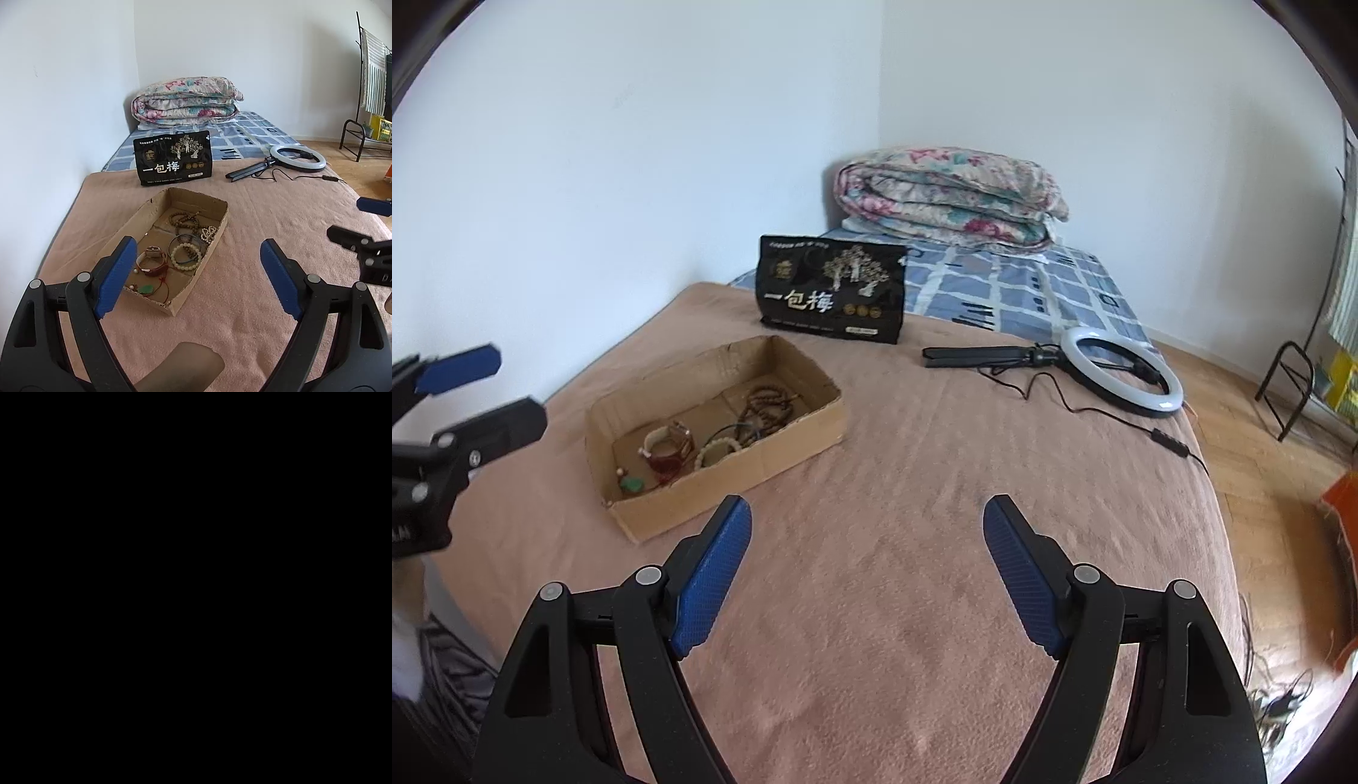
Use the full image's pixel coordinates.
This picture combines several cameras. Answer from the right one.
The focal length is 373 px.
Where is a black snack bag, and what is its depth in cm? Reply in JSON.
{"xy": [833, 291], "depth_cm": 54.4}
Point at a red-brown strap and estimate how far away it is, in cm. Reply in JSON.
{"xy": [669, 449], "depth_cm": 37.2}
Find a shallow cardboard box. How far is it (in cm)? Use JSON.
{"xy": [755, 465], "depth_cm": 32.8}
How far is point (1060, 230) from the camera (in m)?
1.318
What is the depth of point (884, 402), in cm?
45.7
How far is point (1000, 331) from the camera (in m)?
0.650
